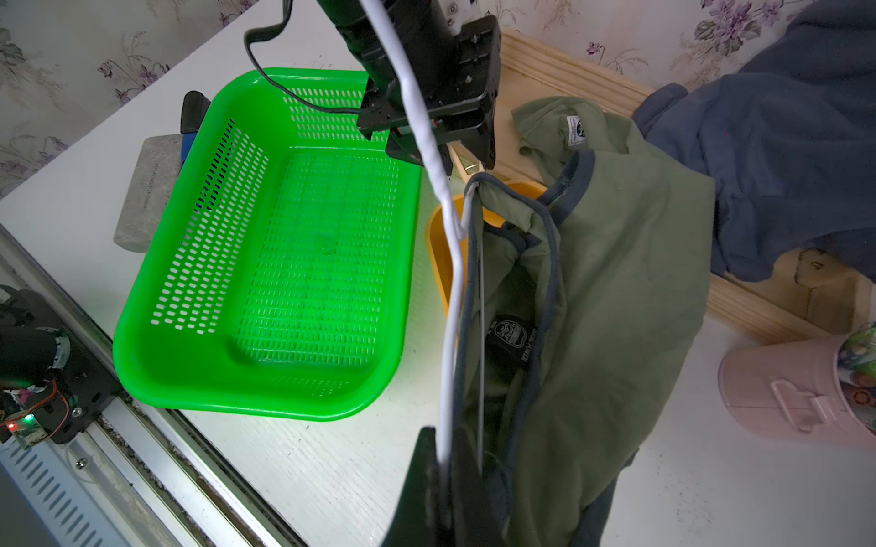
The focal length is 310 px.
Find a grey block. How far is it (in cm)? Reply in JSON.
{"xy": [146, 189], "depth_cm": 40.8}
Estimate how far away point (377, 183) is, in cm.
44.4
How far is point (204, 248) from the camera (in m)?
0.349
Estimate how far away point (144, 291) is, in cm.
29.5
